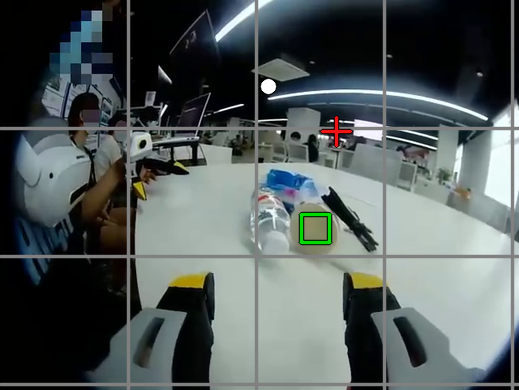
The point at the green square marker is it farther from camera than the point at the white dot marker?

Nope

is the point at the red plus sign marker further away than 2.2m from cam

Yep

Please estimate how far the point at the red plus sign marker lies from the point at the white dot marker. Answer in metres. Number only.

2.40

